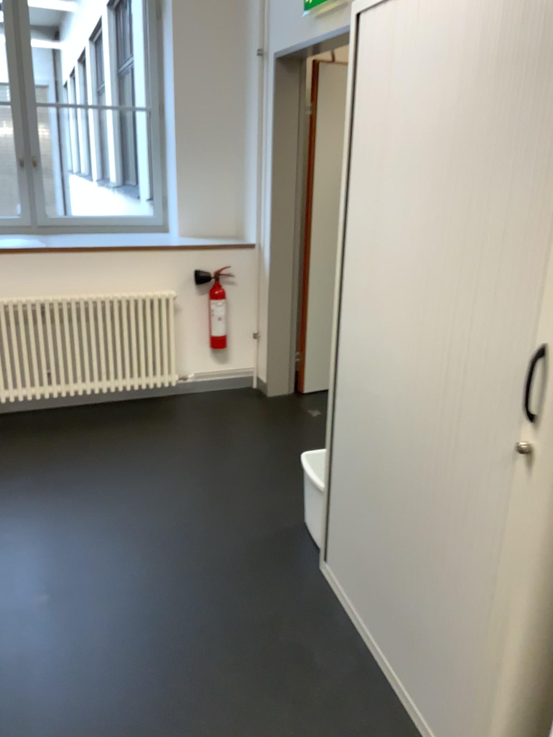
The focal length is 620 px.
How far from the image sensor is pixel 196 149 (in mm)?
4129

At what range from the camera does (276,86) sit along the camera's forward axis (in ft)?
11.6

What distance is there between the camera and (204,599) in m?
2.15

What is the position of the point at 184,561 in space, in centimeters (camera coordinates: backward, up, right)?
(-235, -77, -35)

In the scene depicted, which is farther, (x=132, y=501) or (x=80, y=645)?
(x=132, y=501)

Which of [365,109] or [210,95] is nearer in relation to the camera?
[365,109]

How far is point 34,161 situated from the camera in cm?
402

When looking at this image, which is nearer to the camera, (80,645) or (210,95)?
(80,645)

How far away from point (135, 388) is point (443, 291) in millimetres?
2713

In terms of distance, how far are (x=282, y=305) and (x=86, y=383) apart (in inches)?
50.6

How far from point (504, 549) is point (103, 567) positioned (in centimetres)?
157

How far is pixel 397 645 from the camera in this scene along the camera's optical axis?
175 centimetres

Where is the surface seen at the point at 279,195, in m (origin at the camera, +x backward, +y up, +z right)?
(-3.72, 0.99, 0.02)

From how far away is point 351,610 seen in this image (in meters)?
2.05

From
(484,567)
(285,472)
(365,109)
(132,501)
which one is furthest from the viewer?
(285,472)

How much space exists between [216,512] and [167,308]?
146 centimetres

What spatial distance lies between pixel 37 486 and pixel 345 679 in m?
1.70

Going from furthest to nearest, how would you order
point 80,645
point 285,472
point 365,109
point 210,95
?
point 210,95
point 285,472
point 80,645
point 365,109

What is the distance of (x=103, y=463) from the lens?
3.08m

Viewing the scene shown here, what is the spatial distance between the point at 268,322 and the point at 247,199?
801mm

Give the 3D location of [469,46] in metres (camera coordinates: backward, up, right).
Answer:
(-1.26, 0.64, 0.39)

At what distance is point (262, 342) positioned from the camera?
4.09m

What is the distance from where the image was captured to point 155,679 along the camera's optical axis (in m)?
1.81
